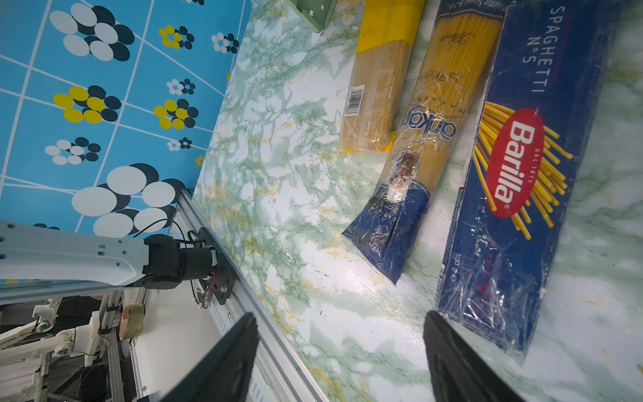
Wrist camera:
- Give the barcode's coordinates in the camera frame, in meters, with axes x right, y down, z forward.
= (0.020, -0.114, 0.290)
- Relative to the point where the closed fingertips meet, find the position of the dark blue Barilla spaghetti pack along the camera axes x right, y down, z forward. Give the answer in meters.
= (0.141, -0.065, 0.079)
